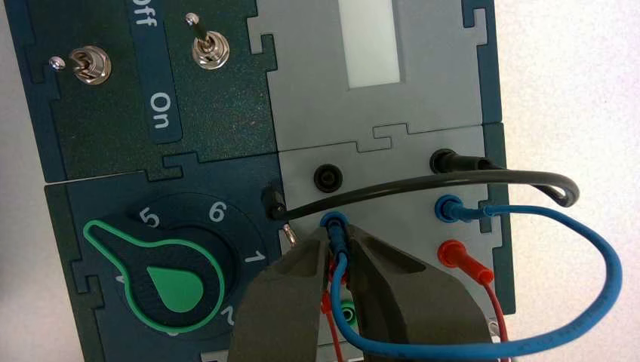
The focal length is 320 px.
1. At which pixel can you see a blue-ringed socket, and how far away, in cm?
x=333, y=220, 15.2 cm
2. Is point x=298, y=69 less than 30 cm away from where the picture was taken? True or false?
True.
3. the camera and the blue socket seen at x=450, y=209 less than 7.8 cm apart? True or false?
False.
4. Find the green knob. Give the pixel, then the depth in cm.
x=161, y=283, 13.2 cm
